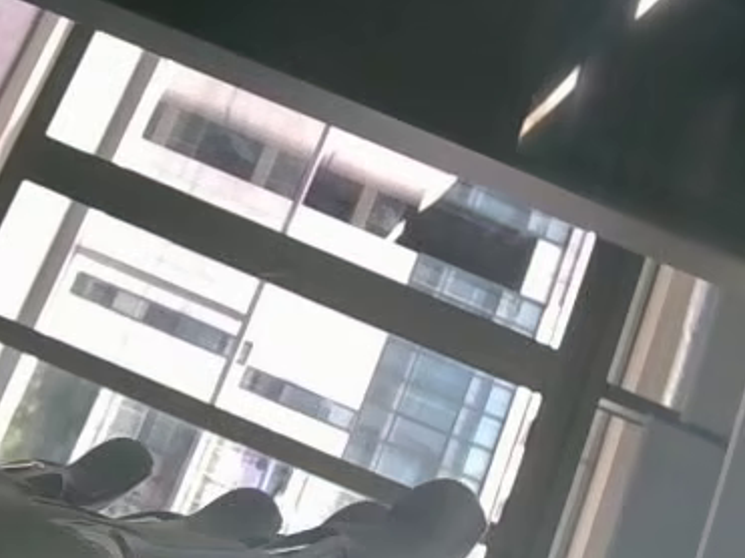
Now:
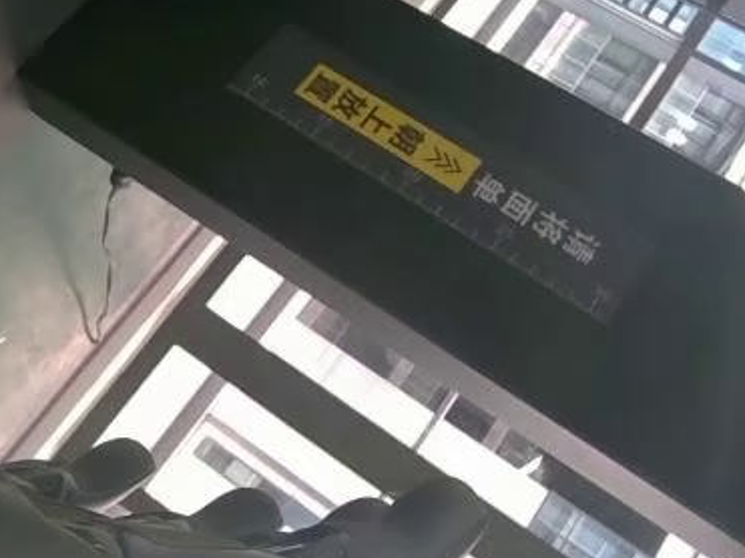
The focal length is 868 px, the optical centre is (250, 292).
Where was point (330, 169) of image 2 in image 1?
out of view
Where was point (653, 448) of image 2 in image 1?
[390, 85]
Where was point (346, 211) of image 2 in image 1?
out of view
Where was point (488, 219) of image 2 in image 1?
out of view
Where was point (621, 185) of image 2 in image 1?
out of view
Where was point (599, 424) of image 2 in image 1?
[342, 75]
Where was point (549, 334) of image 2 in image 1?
[287, 5]
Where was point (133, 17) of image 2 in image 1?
out of view
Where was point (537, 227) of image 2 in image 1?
out of view
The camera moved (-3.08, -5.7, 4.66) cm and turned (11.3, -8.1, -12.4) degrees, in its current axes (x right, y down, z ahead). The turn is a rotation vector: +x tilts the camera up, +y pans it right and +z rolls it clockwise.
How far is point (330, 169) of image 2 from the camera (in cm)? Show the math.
In image 1: out of view, so can't triangulate
Depth by eye ≈ 38.4 cm
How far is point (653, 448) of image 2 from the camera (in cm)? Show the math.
In image 1: (390, 85)
Lens distortion: small
With the camera's turn undone = (390, 85) rotated by (-11.3, 8.1, 12.4) degrees = (538, 303)
Disparity in y = 303 - 448 = -145 px
Pixels from centre = 303 - 292 = 11 px
Depth = (focal length · move down - pixels from centre · move ahead) / disparity = (868 · (-5.7) - 11 · 4.66) / (-145) = (-4947.6 - 51.26) / (-145) = -4998.86 / (-145) = 34.5 cm
